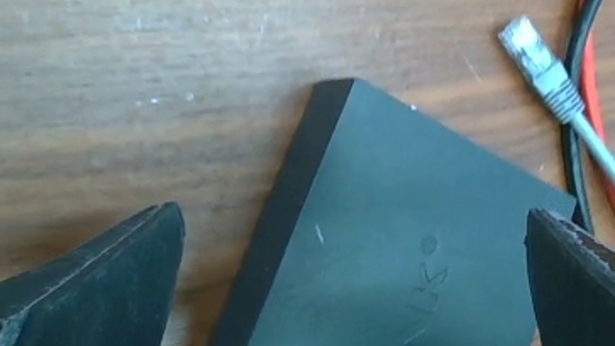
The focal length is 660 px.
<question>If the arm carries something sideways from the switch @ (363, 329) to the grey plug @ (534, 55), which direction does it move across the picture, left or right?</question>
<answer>right</answer>
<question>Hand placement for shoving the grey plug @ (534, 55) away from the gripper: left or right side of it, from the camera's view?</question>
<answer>left</answer>
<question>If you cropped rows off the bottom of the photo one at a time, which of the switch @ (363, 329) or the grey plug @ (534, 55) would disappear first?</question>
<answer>the switch</answer>
